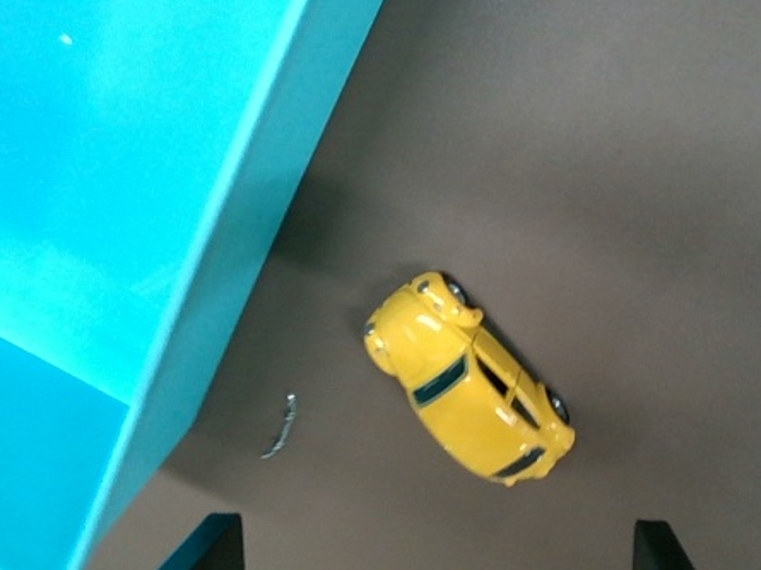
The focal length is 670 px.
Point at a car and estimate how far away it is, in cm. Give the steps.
Location: (471, 399)
Edge pixels: (389, 296), (547, 474)
Size in the image = √((547 − 389)² + (474 − 296)²) = 238 px
Physical size ≈ 10.5 cm
Depth = focal length × physical size ÷ size in the image = 670 × 10.5 ÷ 238 = 29.6 cm
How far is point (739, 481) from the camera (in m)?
0.309
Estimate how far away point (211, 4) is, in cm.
25.9
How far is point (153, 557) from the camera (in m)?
0.369
